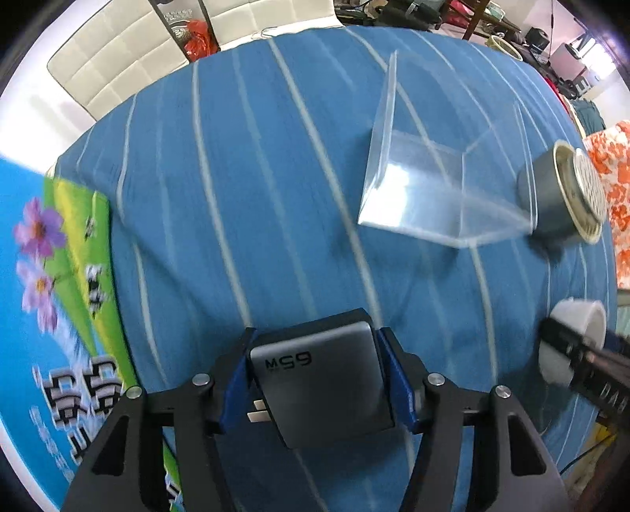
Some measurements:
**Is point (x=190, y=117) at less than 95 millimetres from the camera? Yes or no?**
no

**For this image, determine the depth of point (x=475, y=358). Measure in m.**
0.122 metres

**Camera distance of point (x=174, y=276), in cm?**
12.8 centimetres

